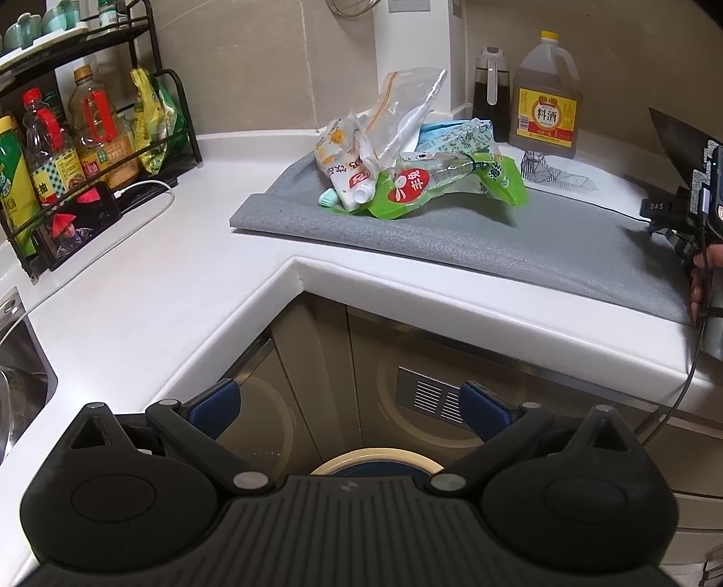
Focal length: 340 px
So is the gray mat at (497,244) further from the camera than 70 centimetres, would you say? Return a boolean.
False
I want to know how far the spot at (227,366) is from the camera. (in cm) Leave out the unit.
26.9
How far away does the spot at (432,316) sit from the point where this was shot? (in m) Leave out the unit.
0.273
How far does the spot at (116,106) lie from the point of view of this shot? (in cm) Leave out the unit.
51.2
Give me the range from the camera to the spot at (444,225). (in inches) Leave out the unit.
12.2
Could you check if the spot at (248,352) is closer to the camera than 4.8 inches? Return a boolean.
False
